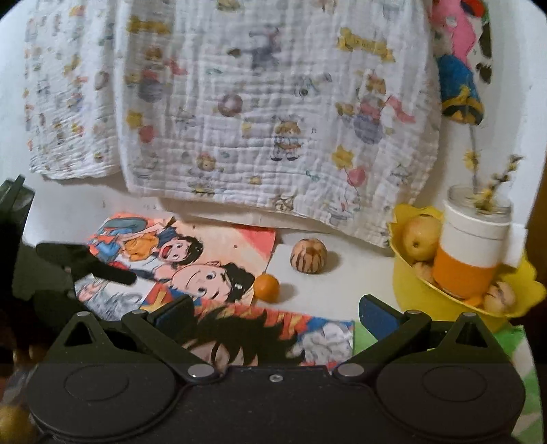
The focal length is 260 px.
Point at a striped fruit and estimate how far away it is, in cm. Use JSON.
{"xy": [308, 256], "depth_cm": 34.2}
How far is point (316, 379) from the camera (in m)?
0.05
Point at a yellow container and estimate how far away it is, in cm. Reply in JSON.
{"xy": [413, 292], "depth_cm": 23.6}
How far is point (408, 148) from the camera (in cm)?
26.8
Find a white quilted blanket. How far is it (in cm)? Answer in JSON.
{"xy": [306, 108], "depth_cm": 28.7}
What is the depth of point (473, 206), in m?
0.19
